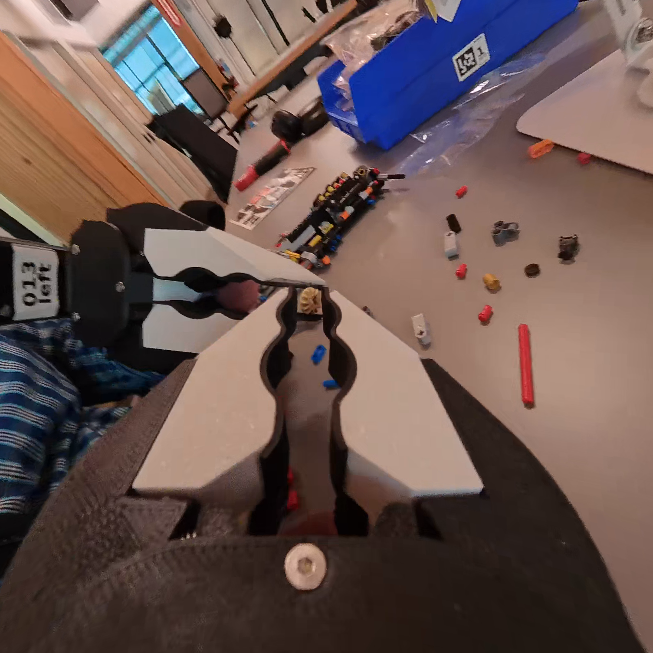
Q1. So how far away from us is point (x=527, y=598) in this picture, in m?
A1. 0.048 m

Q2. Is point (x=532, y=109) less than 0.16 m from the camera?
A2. no

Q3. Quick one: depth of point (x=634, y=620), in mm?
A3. 116 mm

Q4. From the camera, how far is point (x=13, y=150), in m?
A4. 0.602 m

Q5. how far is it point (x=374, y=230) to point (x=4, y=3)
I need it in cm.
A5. 545.3 cm

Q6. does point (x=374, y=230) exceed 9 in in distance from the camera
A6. yes

